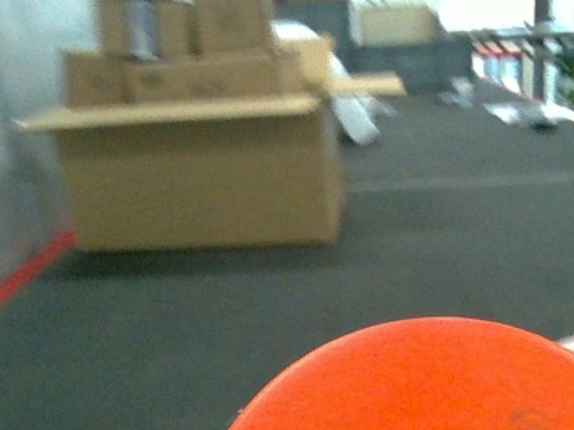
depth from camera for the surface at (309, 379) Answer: Around 6.6 cm
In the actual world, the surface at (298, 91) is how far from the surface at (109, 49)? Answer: Around 31.2 cm
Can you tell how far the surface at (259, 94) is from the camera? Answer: Around 109.7 cm
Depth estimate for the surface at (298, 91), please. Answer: Around 115.8 cm
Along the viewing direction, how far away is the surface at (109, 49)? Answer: Around 112.3 cm
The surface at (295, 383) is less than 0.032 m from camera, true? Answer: No
